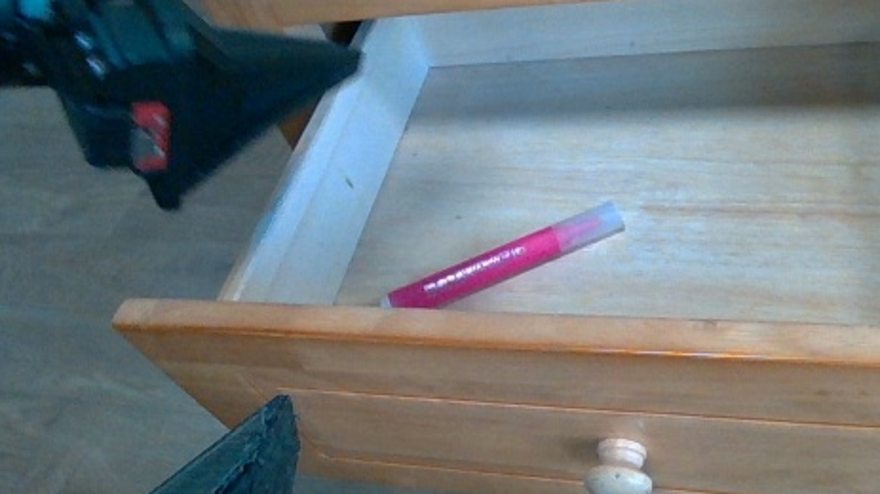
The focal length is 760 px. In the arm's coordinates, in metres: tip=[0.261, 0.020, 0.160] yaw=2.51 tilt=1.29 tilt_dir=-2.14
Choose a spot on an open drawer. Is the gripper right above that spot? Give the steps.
Open drawer: pixel (721, 363)
Going straight down, the gripper lands: below the picture
Offset right in the picture: about 0.026 m
Offset up in the picture: about 0.078 m
Picture right, in the arm's axes = (cos(yaw), sin(yaw)) = (cos(2.51), sin(2.51)) = (-0.807, 0.590)
Picture up, in the arm's axes = (-sin(yaw), cos(yaw)) = (-0.590, -0.807)
Move = offset right * picture right + offset up * picture up = 0.026 * (-0.807, 0.590) + 0.078 * (-0.590, -0.807) = (-0.067, -0.048) m
Target = tip + move = (0.261, 0.020) + (-0.067, -0.048) = (0.194, -0.028) m
Distance to move = sqrt((-0.067)^2 + (-0.048)^2) = 0.082 m
Lined up (within 0.02 m)? 0.082 >= 0.02, so no
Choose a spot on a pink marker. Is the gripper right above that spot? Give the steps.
Pink marker: pixel (504, 261)
Going straight down, the gripper lands: below the picture
Offset right in the picture: about -0.066 m
Offset up in the picture: about 0.211 m
Picture right, in the arm's axes = (cos(yaw), sin(yaw)) = (cos(2.51), sin(2.51)) = (-0.807, 0.590)
Picture up, in the arm's axes = (-sin(yaw), cos(yaw)) = (-0.590, -0.807)
Move = offset right * picture right + offset up * picture up = -0.066 * (-0.807, 0.590) + 0.211 * (-0.590, -0.807) = (-0.071, -0.209) m
Target = tip + move = (0.261, 0.020) + (-0.071, -0.209) = (0.190, -0.189) m
Distance to move = sqrt((-0.071)^2 + (-0.209)^2) = 0.221 m
Lined up (within 0.02 m)? 0.221 >= 0.02, so no
